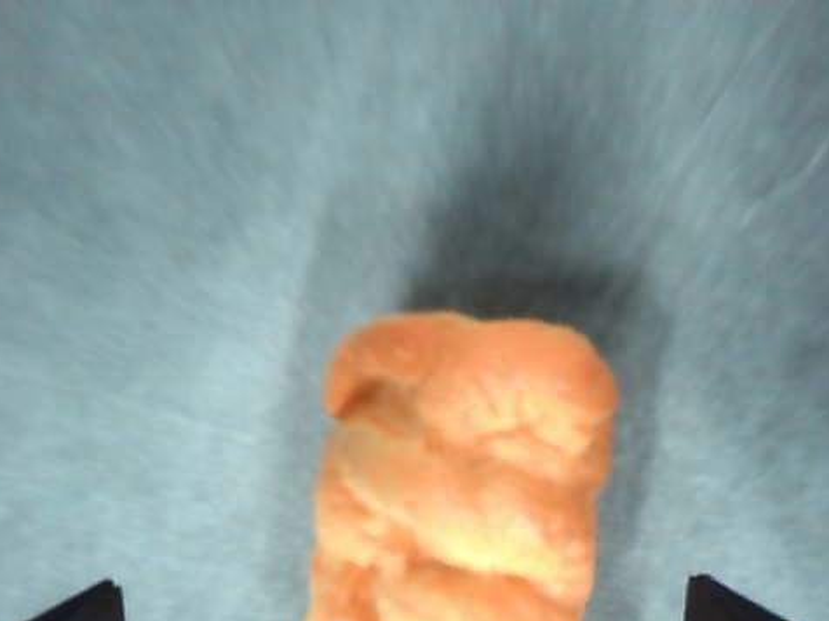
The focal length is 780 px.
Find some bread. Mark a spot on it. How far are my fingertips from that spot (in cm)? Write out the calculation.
Where the fingertips would meet: pixel (410, 603), depth ~ 12.3 cm
Bread: pixel (465, 470), depth ~ 13.8 cm
Forward = object depth - fingertip depth = 13.8 - 12.3 = 1.5 cm
Right of the fingertips ~ 1.0 cm
Down from the fingertips ~ -2.0 cm
Straight-line distance = sqrt(forward**2 + right**2 + down**2) = sqrt(1.5**2 + 1.0**2 + (-2.0)**2) = 2.7 cm
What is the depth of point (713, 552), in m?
0.166
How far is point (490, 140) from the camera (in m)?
0.161
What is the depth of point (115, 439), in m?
0.188
